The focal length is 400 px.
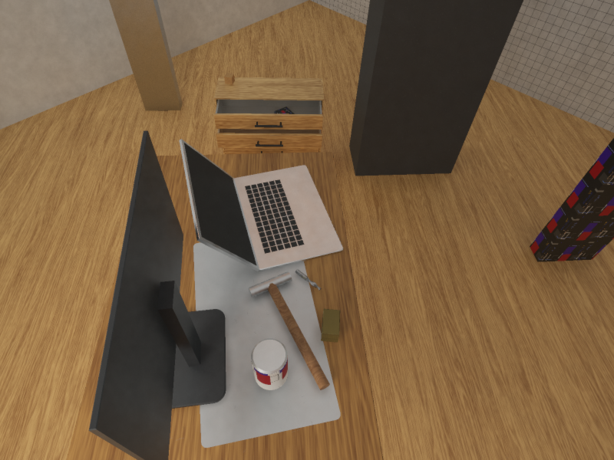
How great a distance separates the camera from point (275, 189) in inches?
48.83

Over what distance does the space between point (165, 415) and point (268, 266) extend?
0.460 meters

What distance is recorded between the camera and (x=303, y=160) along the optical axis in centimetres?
134.6

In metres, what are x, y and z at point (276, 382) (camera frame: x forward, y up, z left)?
(0.848, -0.321, 0.063)

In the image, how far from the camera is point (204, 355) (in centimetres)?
91.5

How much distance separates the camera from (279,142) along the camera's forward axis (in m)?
1.975

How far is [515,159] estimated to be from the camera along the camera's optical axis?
7.941 ft

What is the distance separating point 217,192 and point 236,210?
0.252 feet

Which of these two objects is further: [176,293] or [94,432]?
[176,293]

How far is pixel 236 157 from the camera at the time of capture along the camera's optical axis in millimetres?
1346

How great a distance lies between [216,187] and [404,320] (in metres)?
1.049

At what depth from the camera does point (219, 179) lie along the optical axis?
116.5cm

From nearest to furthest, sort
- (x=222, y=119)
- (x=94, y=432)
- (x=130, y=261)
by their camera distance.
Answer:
(x=94, y=432)
(x=130, y=261)
(x=222, y=119)

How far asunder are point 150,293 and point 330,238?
57.3 cm

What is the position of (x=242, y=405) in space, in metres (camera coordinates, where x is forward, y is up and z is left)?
(0.859, -0.374, 0.138)

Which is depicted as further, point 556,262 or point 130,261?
point 556,262

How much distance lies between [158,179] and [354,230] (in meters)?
1.378

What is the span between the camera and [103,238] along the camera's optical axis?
1968 millimetres

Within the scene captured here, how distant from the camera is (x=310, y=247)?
110.9 centimetres

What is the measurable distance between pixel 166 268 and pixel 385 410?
3.609ft

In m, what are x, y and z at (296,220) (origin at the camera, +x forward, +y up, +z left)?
(1.168, 0.028, 0.030)

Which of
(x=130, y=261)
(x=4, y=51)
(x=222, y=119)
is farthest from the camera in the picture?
(x=4, y=51)
